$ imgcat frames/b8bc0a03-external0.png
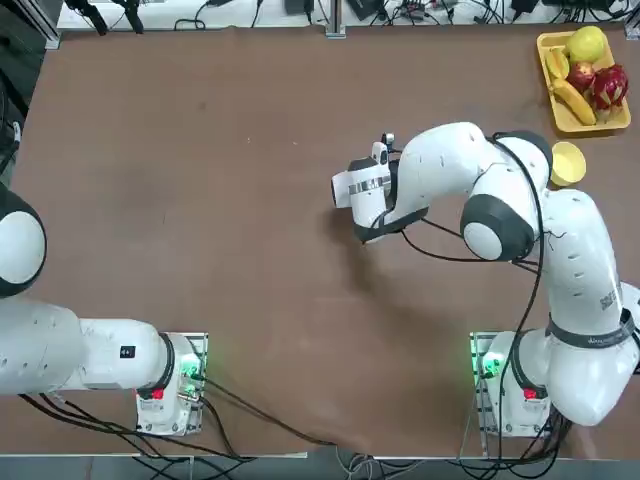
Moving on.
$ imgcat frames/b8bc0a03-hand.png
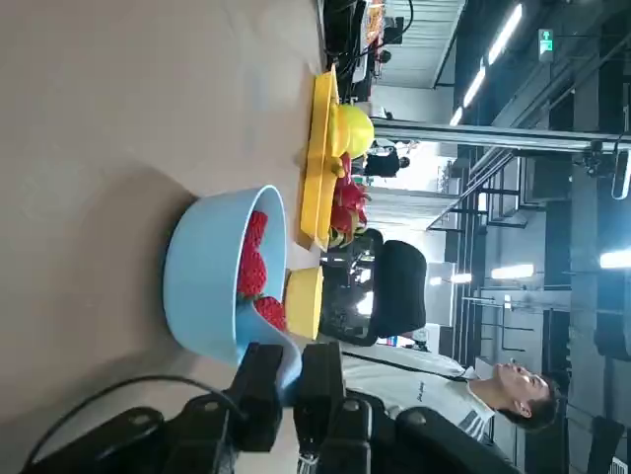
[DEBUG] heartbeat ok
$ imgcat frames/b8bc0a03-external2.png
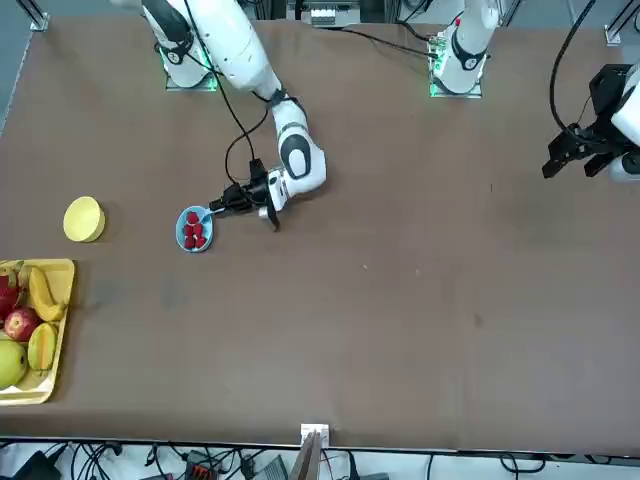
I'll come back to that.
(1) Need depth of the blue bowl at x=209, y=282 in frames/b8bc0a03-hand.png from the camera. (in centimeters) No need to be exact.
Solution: About 19 cm from the camera.
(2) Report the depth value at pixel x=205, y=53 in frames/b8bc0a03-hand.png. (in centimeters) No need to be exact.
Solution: That's 24 cm.
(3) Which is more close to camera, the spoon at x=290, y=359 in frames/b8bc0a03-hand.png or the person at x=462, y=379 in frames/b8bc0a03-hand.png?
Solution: The spoon is nearer.
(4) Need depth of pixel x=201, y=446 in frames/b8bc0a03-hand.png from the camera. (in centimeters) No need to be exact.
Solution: Close to 8 cm.
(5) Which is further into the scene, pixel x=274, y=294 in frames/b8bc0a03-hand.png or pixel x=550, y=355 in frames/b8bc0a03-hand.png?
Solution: Pixel x=550, y=355 in frames/b8bc0a03-hand.png is farther.
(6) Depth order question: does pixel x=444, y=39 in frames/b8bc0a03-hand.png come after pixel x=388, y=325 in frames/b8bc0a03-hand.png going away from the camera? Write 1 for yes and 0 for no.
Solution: 1
